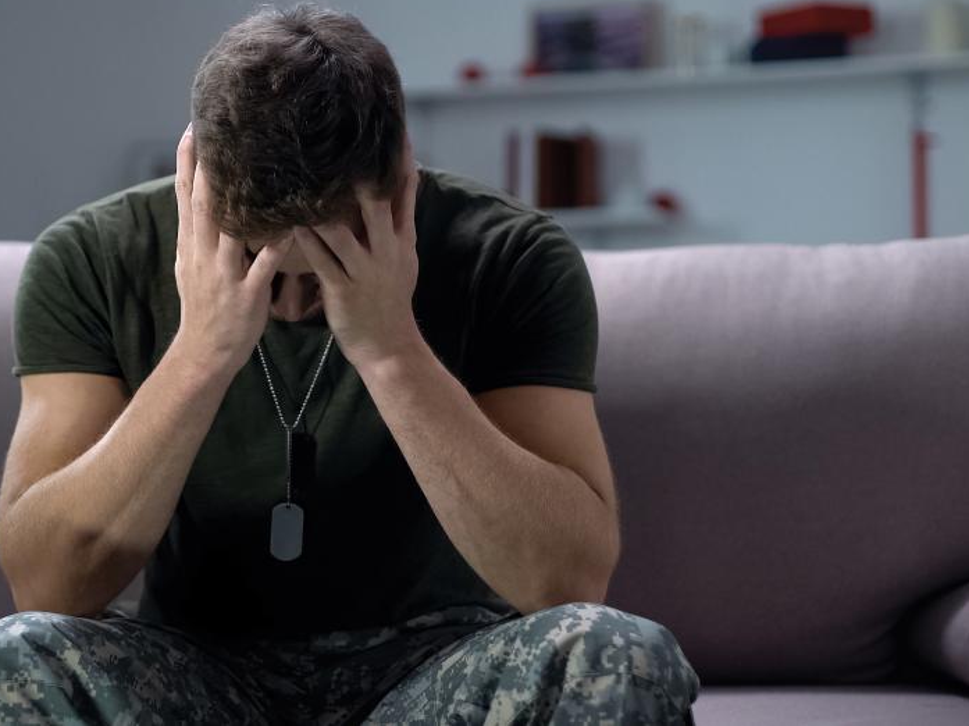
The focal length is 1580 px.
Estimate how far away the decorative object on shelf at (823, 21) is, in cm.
433.6
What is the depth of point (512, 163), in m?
4.67
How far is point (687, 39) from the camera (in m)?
4.55
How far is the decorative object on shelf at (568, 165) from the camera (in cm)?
461.7
